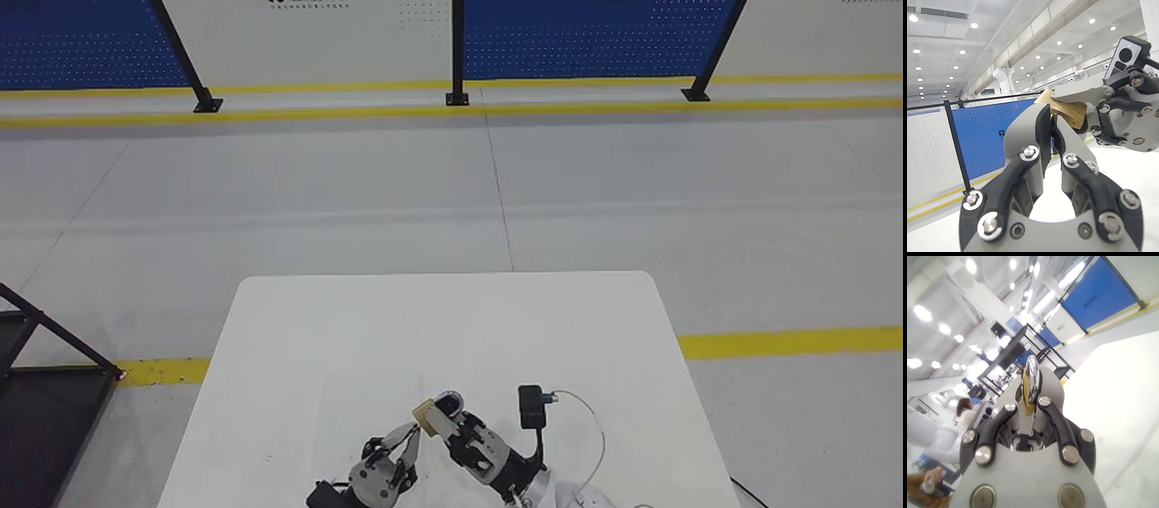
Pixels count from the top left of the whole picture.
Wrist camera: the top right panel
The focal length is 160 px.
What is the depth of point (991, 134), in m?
2.226
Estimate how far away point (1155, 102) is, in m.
0.125
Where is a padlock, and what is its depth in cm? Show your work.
Pixel: (1073, 113)
Edges: (1042, 92), (1084, 119)
Span in pixels = sqrt((1084 - 1042)^2 + (119 - 92)^2) = 50 px
True span: about 4.6 cm
Depth = focal length * true span / span in pixels = 160 * 4.6 / 50 = 14.7 cm
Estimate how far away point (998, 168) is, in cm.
225.5
